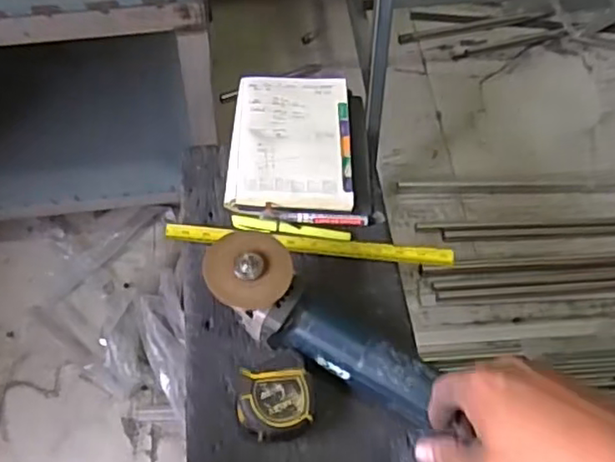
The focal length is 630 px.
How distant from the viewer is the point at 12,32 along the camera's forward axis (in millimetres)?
716

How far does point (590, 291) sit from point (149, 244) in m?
0.803

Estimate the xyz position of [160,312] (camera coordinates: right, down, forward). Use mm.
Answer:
(-248, 138, 1049)

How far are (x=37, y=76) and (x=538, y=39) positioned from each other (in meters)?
1.088

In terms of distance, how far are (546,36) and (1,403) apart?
1352 mm

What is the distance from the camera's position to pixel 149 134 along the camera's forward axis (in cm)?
117.6

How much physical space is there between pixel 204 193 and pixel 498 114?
824 millimetres

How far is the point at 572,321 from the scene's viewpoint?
1.150m

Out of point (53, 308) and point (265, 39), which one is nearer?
point (53, 308)

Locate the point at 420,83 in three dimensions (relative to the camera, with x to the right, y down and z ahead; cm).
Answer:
(24.5, -32.0, 139.7)

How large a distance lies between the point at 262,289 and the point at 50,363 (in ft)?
2.013

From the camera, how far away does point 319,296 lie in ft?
2.295

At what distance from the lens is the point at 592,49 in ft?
4.737

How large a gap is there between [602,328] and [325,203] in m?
0.657

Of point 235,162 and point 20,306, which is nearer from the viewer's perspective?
point 235,162

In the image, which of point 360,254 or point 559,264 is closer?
point 360,254

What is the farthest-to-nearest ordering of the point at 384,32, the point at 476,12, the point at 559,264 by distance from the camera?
1. the point at 476,12
2. the point at 559,264
3. the point at 384,32

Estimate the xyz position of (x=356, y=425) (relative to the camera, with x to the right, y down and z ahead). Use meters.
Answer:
(0.049, 0.196, 0.646)

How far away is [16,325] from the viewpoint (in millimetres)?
1084

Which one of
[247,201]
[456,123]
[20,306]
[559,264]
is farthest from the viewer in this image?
[456,123]

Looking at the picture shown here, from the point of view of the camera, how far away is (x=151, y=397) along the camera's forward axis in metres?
1.052

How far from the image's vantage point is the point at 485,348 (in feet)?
3.695

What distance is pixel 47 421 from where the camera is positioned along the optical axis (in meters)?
1.018
